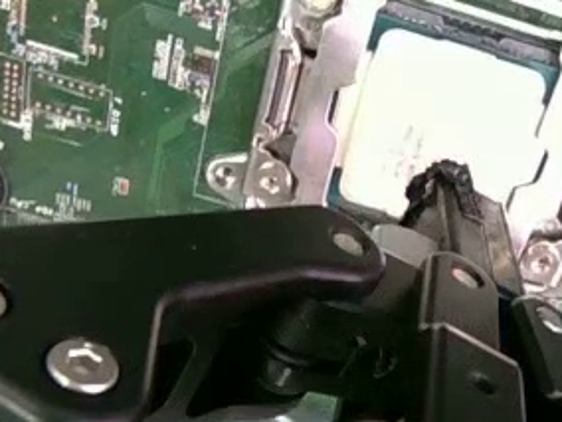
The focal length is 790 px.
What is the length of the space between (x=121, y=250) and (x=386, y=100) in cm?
10.0

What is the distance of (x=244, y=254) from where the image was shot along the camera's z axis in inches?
4.05

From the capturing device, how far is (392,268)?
12.3 cm

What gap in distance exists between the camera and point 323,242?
4.48 inches

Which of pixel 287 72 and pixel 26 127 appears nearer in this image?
pixel 287 72

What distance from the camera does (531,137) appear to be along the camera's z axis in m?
0.178

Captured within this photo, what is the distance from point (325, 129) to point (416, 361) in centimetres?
9.9

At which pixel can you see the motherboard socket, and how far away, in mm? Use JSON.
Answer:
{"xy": [285, 64], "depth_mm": 183}

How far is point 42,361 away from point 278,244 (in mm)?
41

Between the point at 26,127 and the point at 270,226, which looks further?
the point at 26,127

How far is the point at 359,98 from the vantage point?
0.182m

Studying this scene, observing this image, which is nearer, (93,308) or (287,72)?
(93,308)

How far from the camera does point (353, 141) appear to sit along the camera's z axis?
0.186m

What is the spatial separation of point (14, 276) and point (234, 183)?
0.123m

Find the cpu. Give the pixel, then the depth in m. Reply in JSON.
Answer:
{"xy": [432, 125], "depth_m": 0.180}

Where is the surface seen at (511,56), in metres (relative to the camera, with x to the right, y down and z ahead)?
(0.052, -0.035, 0.173)

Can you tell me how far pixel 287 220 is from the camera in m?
0.115

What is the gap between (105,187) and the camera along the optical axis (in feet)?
0.701

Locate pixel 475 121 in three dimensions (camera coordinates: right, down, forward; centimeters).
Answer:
(4.5, -2.0, 17.8)
